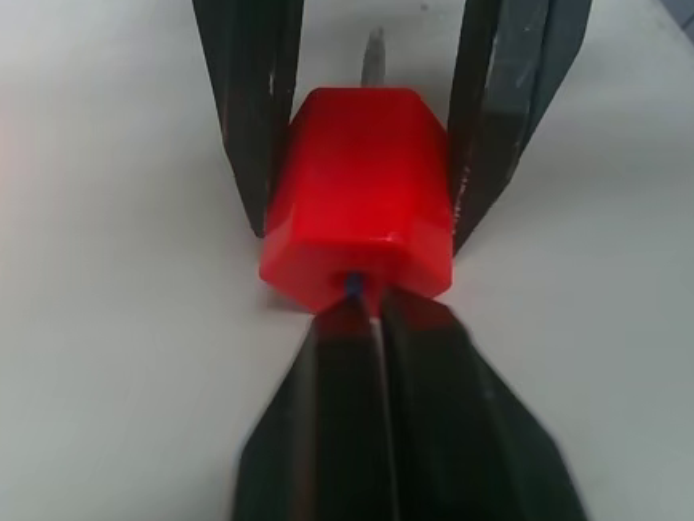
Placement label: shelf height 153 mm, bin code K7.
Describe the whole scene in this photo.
A glossy red piece with angular sides sits between two dark jaws that come in from the top of the photo. More dark, blurry fingers reach up from the bottom towards it. The background is a plain, pale surface.
How far off is the red block at [357, 213] from the spot at [240, 93]? Report lengths in cm.
2.7cm.
Camera distance of the red block at [357, 213]? Report lengths in cm.
9.1cm.
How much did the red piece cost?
I can't tell its price from the photo.
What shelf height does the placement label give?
The label gives a shelf height of 153 mm.
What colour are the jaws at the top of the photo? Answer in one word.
Black
How far off is the spot at [259, 315] from whoever took this picture? Report lengths in cm.
11.2cm.
Depth comparison between the spot at [462, 39] and the spot at [160, 167]: which is farther?
The spot at [160, 167].
